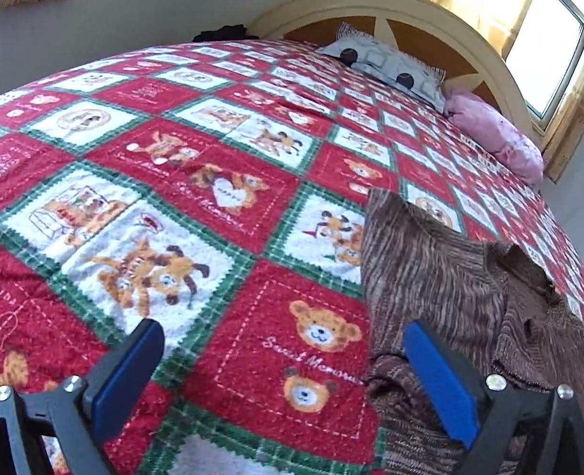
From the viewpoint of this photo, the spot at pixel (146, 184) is 17.5 cm away.
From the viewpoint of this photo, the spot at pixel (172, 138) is 22.3 cm away.
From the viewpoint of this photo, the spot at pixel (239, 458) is 8.8 cm away.
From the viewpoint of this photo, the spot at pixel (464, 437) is 5.5 cm away.
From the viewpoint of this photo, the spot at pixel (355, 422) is 11.5 cm away.
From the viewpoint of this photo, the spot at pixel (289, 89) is 47.4 cm away.
